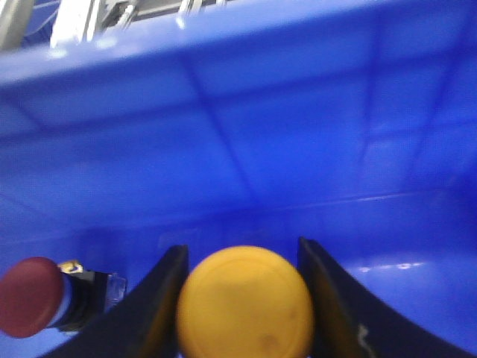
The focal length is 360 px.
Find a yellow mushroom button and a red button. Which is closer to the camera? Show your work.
Yellow mushroom button: at (246, 307), depth ≈ 9.5 cm
Red button: at (32, 287), depth ≈ 18.1 cm
Compare the depths: 9.5 < 18.1
Closer: yellow mushroom button
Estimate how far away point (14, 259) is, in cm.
26.9
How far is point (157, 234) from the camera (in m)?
0.252
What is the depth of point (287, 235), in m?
0.234
